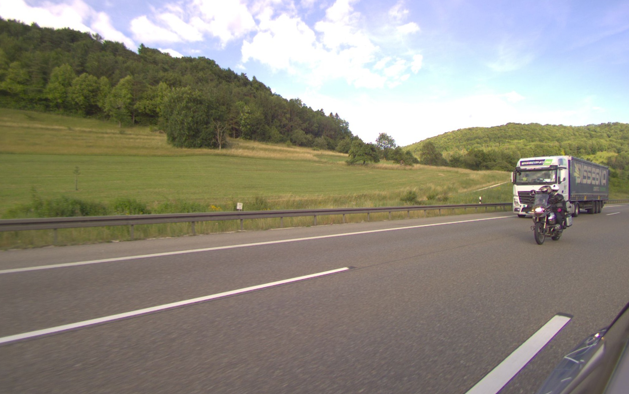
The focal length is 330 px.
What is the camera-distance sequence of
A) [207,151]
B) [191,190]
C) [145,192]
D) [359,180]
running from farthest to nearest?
[207,151] > [359,180] > [191,190] > [145,192]

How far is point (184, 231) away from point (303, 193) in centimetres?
3105

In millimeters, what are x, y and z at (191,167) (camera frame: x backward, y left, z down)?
(-58659, 22087, -5100)

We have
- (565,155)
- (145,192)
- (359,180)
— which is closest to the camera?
(565,155)

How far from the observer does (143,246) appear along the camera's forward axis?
357 inches

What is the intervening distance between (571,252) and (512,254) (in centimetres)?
160

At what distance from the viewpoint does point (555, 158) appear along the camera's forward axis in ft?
66.8

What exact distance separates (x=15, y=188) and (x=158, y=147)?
4845 cm

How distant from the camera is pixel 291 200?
1496 inches

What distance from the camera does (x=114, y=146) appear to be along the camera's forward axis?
7453 centimetres

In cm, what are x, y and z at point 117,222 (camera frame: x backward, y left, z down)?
(-1034, 623, 79)

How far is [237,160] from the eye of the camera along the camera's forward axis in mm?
74263

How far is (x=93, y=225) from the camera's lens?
32.5 ft

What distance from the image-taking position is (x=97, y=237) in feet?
36.2

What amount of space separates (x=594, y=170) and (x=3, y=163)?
71.4 m

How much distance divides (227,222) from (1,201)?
25.1 metres

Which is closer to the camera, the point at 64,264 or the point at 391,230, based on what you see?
the point at 64,264

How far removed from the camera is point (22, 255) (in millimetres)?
7808

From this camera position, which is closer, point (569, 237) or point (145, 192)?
point (569, 237)

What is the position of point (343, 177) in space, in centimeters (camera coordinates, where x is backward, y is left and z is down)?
(-6628, -571, -385)

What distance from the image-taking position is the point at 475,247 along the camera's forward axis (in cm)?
923

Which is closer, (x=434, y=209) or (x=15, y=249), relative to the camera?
(x=15, y=249)

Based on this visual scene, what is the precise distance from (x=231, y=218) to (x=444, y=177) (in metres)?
69.1
